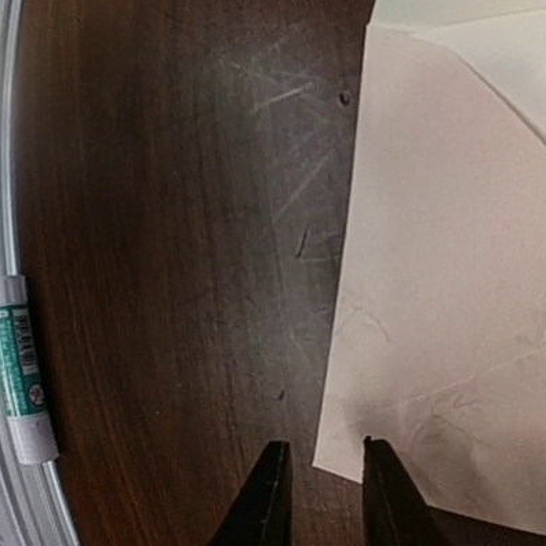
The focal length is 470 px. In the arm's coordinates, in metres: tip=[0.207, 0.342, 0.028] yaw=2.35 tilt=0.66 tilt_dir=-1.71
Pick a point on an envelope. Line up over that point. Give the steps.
Envelope: at (543, 335)
Where the gripper would land: (358, 435)
Offset right in the picture ≈ 0.044 m
Offset up in the picture ≈ 0.026 m
Picture right, in the arm's axes = (cos(yaw), sin(yaw)) = (cos(2.35), sin(2.35)) = (-0.703, 0.711)
Picture up, in the arm's axes = (-sin(yaw), cos(yaw)) = (-0.711, -0.703)
Move = offset right × picture right + offset up × picture up = 0.044 × (-0.703, 0.711) + 0.026 × (-0.711, -0.703) = (-0.049, 0.013) m
Goal = tip + move = (0.207, 0.342) + (-0.049, 0.013) = (0.158, 0.355) m
Distance to move = √((-0.049)² + 0.013²) = 0.051 m
Lined up to begin with (within 0.02 m)? 0.051 ≥ 0.02, so no
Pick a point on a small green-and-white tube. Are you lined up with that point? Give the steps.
Small green-and-white tube: at (24, 400)
Where the gripper would land: (358, 435)
Offset right in the picture ≈ -0.142 m
Offset up in the picture ≈ -0.014 m (measured in the arm's xy plane; from this camera angle, the point appears above the landing spot)
Picture right, in the arm's axes = (cos(yaw), sin(yaw)) = (cos(2.35), sin(2.35)) = (-0.703, 0.711)
Picture up, in the arm's axes = (-sin(yaw), cos(yaw)) = (-0.711, -0.703)
Move = offset right × picture right + offset up × picture up = -0.142 × (-0.703, 0.711) + (-0.014) × (-0.711, -0.703) = (0.110, -0.091) m
Goal = tip + move = (0.207, 0.342) + (0.110, -0.091) = (0.317, 0.251) m
Distance to move = √(0.110² + (-0.091)²) = 0.143 m
Lined up (within 0.02 m)? 0.143 ≥ 0.02, so no
